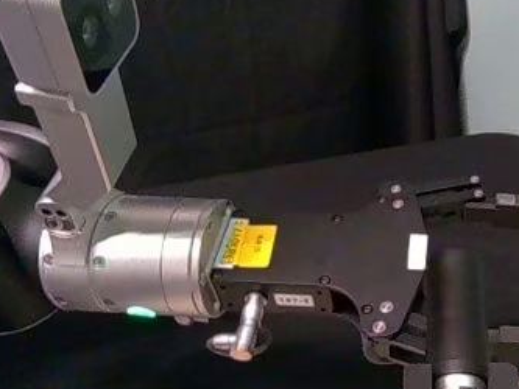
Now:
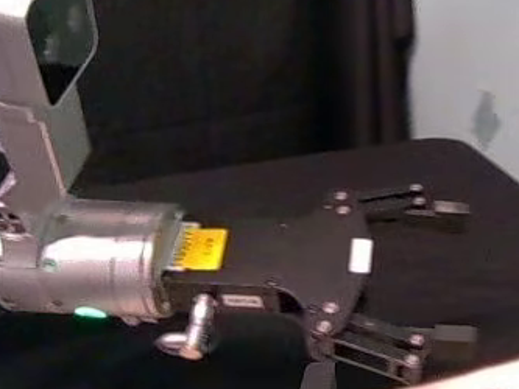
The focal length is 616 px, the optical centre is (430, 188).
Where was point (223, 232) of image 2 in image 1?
[273, 228]
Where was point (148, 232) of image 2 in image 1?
[197, 229]
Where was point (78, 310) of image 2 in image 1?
[129, 309]
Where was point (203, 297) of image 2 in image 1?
[253, 297]
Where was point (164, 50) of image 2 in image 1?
[217, 51]
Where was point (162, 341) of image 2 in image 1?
[213, 342]
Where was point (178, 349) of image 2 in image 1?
[228, 350]
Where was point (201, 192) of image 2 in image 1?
[253, 190]
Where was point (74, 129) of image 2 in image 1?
[117, 120]
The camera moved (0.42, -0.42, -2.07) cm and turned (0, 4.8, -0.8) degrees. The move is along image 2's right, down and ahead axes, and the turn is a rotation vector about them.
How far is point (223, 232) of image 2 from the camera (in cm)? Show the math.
Same point in image 1: (273, 228)
Lens distortion: small
Without the rotation = (273, 228) rotated by (0, -4.8, 0.8) degrees = (216, 226)
Disparity in x = 216 - 223 = -7 px, too small to triangulate
Depth: about 30.7 cm
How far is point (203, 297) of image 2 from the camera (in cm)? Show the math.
Same point in image 1: (253, 297)
Lens distortion: small
Without the rotation = (253, 297) rotated by (0, -4.8, 0.8) degrees = (194, 297)
Disparity in x = 194 - 203 = -9 px, too small to triangulate
Depth: about 29.2 cm
